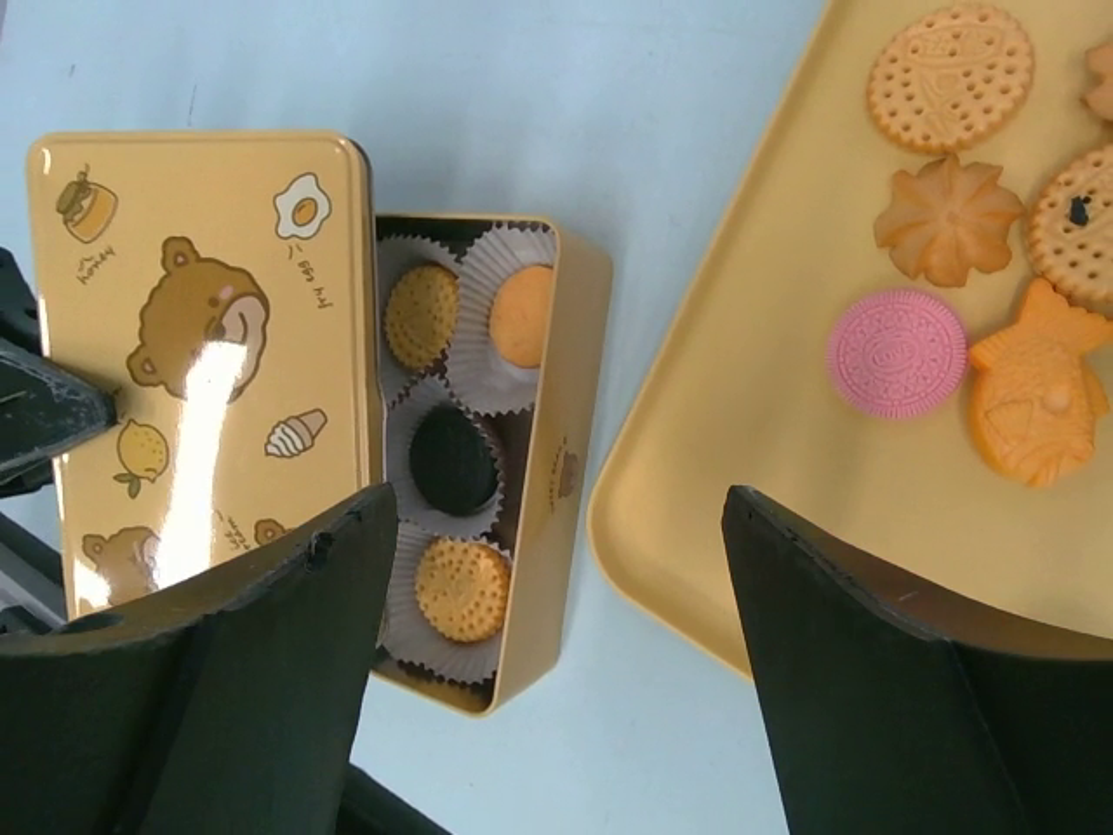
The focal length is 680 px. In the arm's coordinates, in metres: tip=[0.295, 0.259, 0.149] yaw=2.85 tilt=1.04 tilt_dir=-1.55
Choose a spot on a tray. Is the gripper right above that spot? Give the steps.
Tray: at (687, 470)
Where the gripper would land: (716, 487)
Offset right in the image ≈ -0.011 m
Offset up in the image ≈ 0.007 m
Image right, in the arm's axes = (cos(yaw), sin(yaw)) = (cos(2.85), sin(2.85)) = (-0.958, 0.287)
Image up, in the arm's axes = (-sin(yaw), cos(yaw)) = (-0.287, -0.958)
Move = offset right × image right + offset up × image up = -0.011 × (-0.958, 0.287) + 0.007 × (-0.287, -0.958) = (0.009, -0.010) m
Goal = tip + move = (0.295, 0.259) + (0.009, -0.010) = (0.304, 0.249) m
Length of the move = √(0.009² + (-0.010)²) = 0.013 m
Lined up (within 0.02 m)? 0.013 < 0.02, so yes
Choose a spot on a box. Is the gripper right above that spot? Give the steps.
Box: at (574, 348)
Where the gripper would land: (716, 487)
Offset right in the image ≈ -0.046 m
Offset up in the image ≈ 0.054 m
Image right, in the arm's axes = (cos(yaw), sin(yaw)) = (cos(2.85), sin(2.85)) = (-0.958, 0.287)
Image up, in the arm's axes = (-sin(yaw), cos(yaw)) = (-0.287, -0.958)
Move = offset right × image right + offset up × image up = -0.046 × (-0.958, 0.287) + 0.054 × (-0.287, -0.958) = (0.029, -0.065) m
Goal = tip + move = (0.295, 0.259) + (0.029, -0.065) = (0.324, 0.194) m
Length of the move = √(0.029² + (-0.065)²) = 0.071 m
Lined up (within 0.02 m)? 0.071 ≥ 0.02, so no
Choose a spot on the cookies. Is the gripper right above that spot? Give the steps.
Cookies: at (896, 354)
Where the gripper would land: (716, 487)
Offset right in the image ≈ 0.066 m
Offset up in the image ≈ 0.046 m
Image right, in the arm's axes = (cos(yaw), sin(yaw)) = (cos(2.85), sin(2.85)) = (-0.958, 0.287)
Image up, in the arm's axes = (-sin(yaw), cos(yaw)) = (-0.287, -0.958)
Move = offset right × image right + offset up × image up = 0.066 × (-0.958, 0.287) + 0.046 × (-0.287, -0.958) = (-0.076, -0.025) m
Goal = tip + move = (0.295, 0.259) + (-0.076, -0.025) = (0.219, 0.234) m
Length of the move = √((-0.076)² + (-0.025)²) = 0.080 m
Lined up (within 0.02 m)? 0.080 ≥ 0.02, so no
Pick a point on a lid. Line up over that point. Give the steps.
Lid: at (192, 366)
Where the gripper would land: (716, 487)
Offset right in the image ≈ -0.150 m
Offset up in the image ≈ 0.045 m
Image right, in the arm's axes = (cos(yaw), sin(yaw)) = (cos(2.85), sin(2.85)) = (-0.958, 0.287)
Image up, in the arm's axes = (-sin(yaw), cos(yaw)) = (-0.287, -0.958)
Move = offset right × image right + offset up × image up = -0.150 × (-0.958, 0.287) + 0.045 × (-0.287, -0.958) = (0.131, -0.086) m
Goal = tip + move = (0.295, 0.259) + (0.131, -0.086) = (0.426, 0.173) m
Length of the move = √(0.131² + (-0.086)²) = 0.157 m
Already lined up (within 0.02 m)? 0.157 ≥ 0.02, so no
